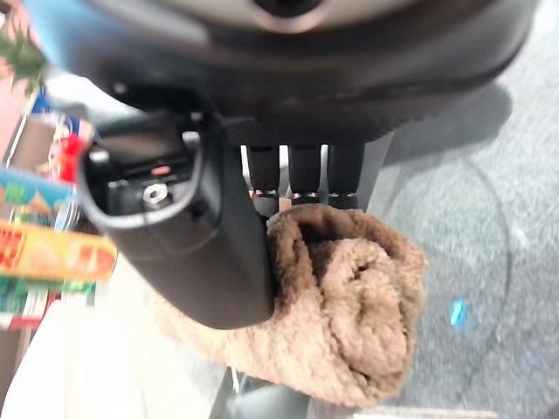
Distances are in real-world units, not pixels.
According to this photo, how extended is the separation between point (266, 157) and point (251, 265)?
0.234 ft

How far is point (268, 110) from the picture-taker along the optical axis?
6.5cm

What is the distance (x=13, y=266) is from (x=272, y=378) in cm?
43.1

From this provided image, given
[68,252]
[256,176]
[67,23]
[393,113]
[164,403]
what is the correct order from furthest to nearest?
[68,252]
[164,403]
[256,176]
[393,113]
[67,23]

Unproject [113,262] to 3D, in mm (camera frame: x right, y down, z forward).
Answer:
(-262, 73, 426)

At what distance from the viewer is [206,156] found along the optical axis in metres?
0.058

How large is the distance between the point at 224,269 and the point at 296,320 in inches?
1.13

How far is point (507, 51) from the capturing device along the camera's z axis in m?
0.051

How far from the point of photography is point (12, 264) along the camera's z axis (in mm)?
347

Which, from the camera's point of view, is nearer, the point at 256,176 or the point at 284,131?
the point at 284,131

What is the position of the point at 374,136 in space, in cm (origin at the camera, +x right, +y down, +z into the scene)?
(3.1, -2.5, 8.4)

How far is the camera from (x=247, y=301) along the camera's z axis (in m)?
0.080

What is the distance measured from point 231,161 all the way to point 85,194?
0.033 meters

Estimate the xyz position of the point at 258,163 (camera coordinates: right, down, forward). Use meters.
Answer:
(-0.009, -0.027, 0.133)

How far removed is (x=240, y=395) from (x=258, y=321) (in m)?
0.122

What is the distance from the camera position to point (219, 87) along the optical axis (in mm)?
56

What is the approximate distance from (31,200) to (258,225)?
0.598 metres

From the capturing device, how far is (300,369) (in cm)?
8.1

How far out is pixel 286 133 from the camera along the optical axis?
3.33 inches

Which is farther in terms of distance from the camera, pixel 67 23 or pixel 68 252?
pixel 68 252

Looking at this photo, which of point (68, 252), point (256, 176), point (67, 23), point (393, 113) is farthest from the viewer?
point (68, 252)

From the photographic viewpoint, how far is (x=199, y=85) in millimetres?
56

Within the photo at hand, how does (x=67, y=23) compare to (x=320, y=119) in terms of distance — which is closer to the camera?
(x=67, y=23)
